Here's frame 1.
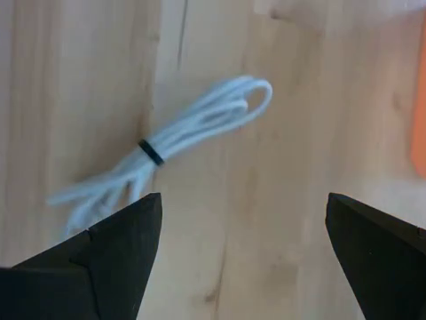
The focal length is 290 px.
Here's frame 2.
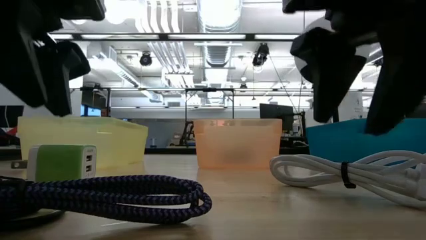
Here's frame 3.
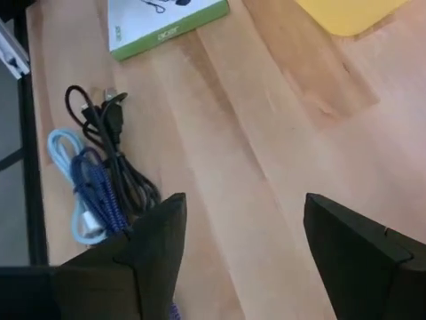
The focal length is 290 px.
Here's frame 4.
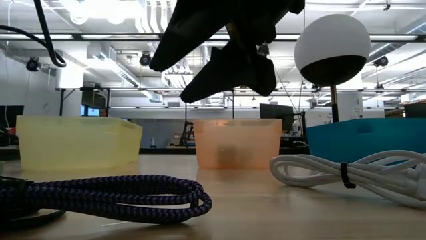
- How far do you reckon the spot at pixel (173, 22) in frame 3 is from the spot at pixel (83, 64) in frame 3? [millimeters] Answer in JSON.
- {"estimate_mm": 108}
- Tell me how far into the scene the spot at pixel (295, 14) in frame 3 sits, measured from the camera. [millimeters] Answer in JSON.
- {"estimate_mm": 218}
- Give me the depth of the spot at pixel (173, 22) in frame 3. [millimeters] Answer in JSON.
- {"estimate_mm": 250}
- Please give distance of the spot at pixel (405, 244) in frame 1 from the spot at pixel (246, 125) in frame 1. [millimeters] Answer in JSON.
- {"estimate_mm": 99}
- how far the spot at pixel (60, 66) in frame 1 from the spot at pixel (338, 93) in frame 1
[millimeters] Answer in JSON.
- {"estimate_mm": 145}
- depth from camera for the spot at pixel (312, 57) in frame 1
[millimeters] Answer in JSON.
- {"estimate_mm": 157}
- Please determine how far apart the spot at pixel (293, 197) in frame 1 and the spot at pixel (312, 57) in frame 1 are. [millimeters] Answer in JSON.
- {"estimate_mm": 78}
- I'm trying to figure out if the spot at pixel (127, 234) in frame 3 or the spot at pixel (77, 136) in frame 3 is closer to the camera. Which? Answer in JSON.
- {"estimate": "spot at pixel (127, 234) in frame 3"}
